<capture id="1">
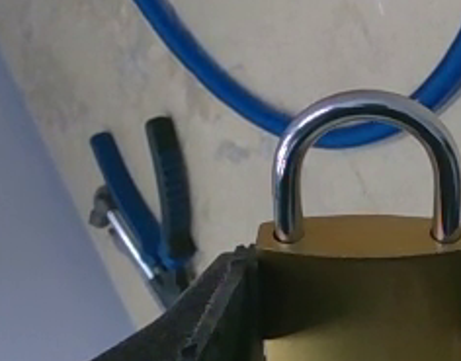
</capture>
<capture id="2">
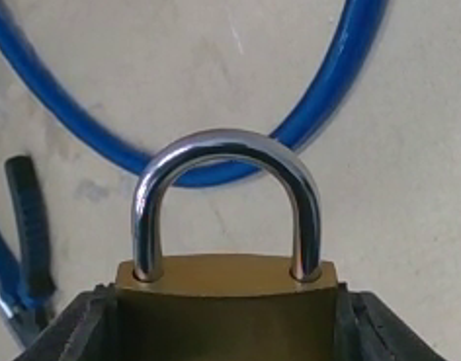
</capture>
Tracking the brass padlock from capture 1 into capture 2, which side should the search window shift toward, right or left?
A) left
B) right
A
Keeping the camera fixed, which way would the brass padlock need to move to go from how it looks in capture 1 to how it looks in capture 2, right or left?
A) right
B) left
B
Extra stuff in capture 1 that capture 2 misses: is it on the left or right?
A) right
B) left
B
